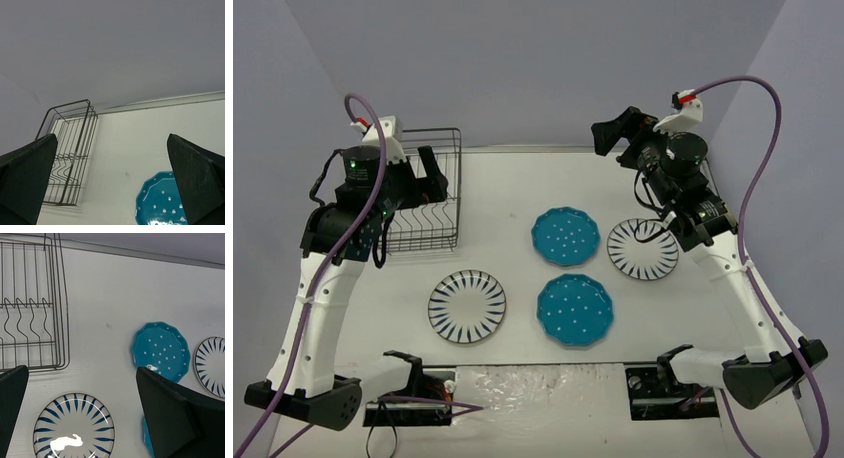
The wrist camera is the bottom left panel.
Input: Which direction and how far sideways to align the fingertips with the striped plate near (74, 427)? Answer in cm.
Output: left by 3.2 cm
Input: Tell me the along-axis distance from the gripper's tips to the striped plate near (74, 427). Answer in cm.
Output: 5.8 cm
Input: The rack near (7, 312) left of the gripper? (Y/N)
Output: Y
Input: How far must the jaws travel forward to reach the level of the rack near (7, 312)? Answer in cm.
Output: 30.1 cm
